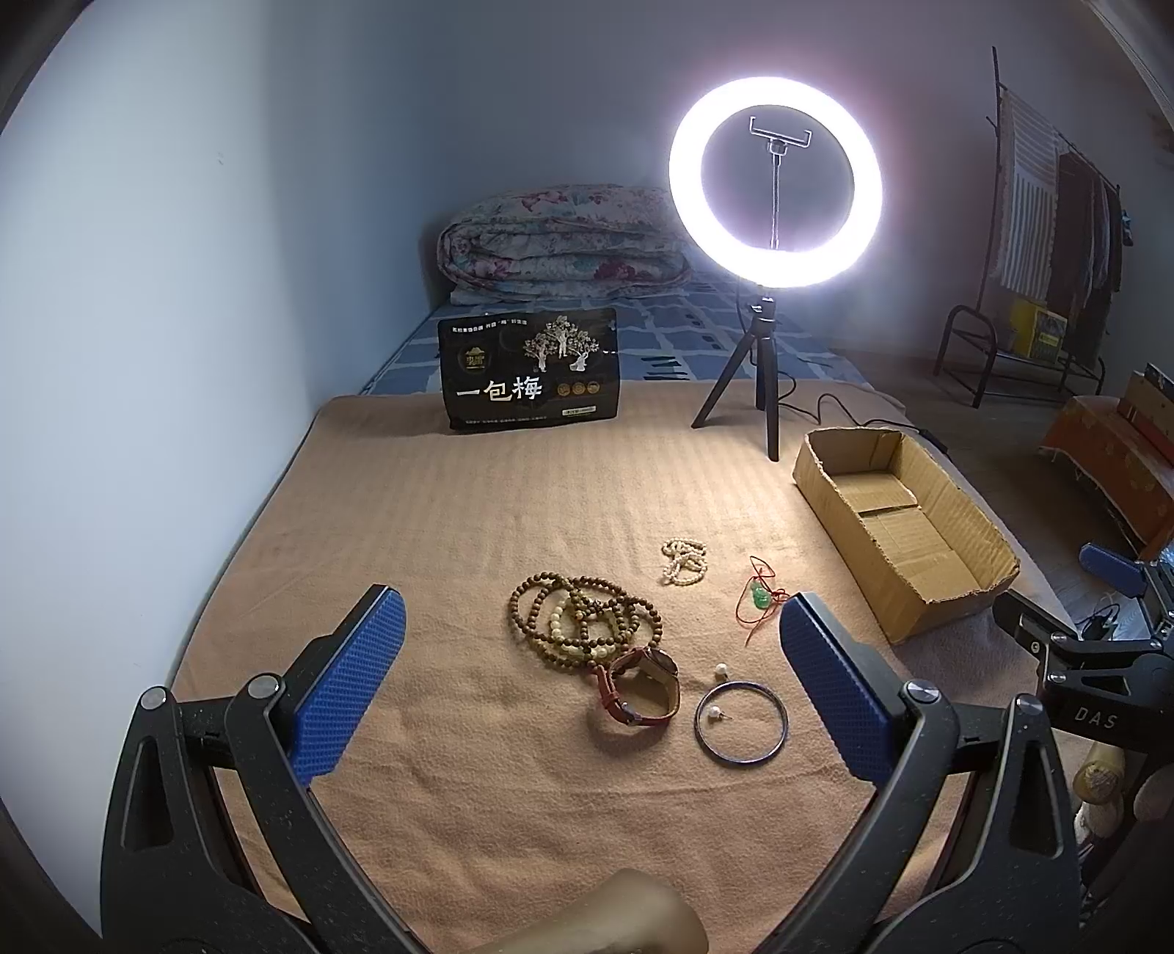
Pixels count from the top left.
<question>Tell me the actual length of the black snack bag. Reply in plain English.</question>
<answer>The physical length of the black snack bag comes to roughly 23 cm.</answer>
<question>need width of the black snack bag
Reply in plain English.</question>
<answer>In reality, the black snack bag is 15 cm wide.</answer>
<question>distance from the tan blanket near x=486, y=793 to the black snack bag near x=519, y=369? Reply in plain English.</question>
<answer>The Euclidean distance from the tan blanket near x=486, y=793 to the black snack bag near x=519, y=369 measures 48 cm.</answer>
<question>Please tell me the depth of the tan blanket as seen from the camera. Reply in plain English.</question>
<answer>From the lens, the tan blanket is about 23 cm away.</answer>
